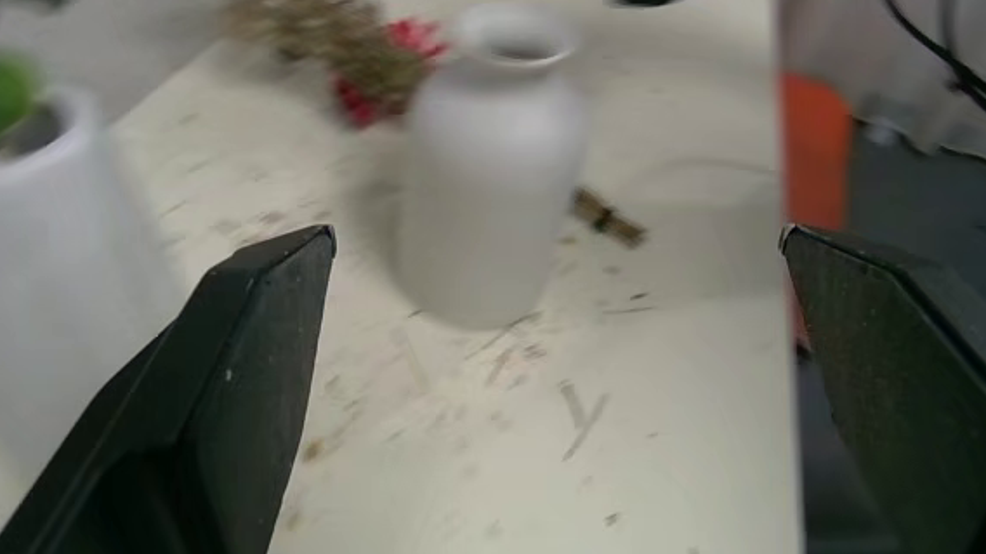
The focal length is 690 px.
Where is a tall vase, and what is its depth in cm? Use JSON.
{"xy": [497, 120], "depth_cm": 24.9}
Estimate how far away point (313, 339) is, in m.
0.094
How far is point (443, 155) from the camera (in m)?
0.260
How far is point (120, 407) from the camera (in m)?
0.062
